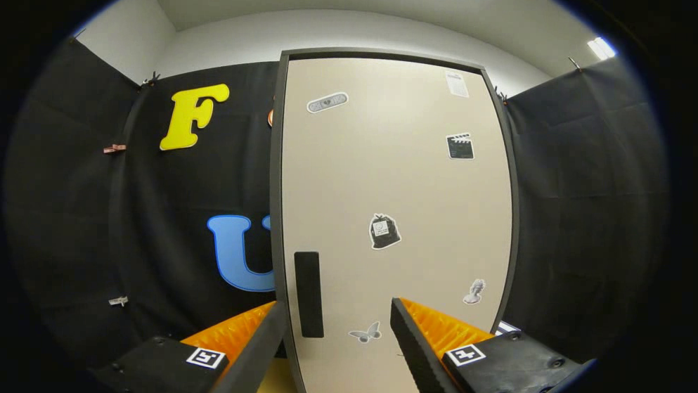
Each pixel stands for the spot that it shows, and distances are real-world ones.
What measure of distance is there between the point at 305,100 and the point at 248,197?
18.97 inches

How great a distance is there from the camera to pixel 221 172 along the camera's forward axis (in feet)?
2.144

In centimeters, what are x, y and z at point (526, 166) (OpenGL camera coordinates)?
(80.2, 16.6, -80.8)

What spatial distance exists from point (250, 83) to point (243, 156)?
1.090 feet

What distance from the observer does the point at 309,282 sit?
256mm

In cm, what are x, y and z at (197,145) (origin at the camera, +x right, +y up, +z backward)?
(-50.7, 20.6, -64.2)

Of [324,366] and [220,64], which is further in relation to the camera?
[220,64]

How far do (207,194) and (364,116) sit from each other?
605 mm

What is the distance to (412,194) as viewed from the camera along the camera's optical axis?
269 millimetres

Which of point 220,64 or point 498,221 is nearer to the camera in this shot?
point 498,221

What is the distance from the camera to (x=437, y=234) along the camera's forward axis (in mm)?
266

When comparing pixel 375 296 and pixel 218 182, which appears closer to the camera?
pixel 375 296

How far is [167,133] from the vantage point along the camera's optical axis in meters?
0.617

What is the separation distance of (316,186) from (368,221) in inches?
3.02

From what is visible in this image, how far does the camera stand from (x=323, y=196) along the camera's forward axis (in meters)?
0.267

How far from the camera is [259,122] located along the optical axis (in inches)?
27.15

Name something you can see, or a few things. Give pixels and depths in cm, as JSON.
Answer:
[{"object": "shoe cabinet", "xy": [396, 224], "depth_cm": 26.6}, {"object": "dark vertical handle", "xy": [308, 293], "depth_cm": 25.5}]

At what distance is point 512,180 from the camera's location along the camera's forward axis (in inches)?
10.70
